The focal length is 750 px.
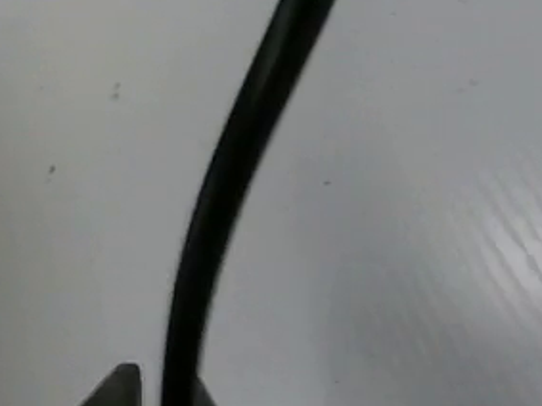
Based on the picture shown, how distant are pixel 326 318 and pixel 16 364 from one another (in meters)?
0.120

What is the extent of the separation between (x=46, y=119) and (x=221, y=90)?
0.091 m

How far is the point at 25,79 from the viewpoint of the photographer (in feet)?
1.122

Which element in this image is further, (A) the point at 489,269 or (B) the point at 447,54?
(B) the point at 447,54

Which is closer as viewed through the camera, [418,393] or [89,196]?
[418,393]

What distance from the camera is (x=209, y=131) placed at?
262 millimetres

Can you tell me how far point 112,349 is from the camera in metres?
0.235

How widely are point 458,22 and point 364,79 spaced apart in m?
0.030

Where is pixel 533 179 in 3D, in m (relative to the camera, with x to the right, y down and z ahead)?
(0.064, -0.005, 0.194)

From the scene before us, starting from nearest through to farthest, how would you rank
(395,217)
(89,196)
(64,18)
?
(395,217), (89,196), (64,18)

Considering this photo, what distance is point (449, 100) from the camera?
218 millimetres

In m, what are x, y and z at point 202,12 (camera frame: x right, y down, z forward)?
(-0.027, -0.072, 0.296)

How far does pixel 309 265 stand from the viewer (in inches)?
8.40

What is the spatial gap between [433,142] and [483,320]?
0.055 meters

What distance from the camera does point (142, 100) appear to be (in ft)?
0.948

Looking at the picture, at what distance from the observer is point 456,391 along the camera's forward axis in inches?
6.92

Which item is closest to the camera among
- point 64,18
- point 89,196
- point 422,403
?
point 422,403

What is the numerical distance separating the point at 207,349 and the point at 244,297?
0.018 meters

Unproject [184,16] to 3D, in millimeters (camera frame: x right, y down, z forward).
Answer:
(-34, -72, 301)

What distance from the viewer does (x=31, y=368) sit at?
249mm

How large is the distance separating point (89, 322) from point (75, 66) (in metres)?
0.129

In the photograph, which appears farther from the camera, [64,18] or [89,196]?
[64,18]

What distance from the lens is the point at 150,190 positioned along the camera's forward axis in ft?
0.860
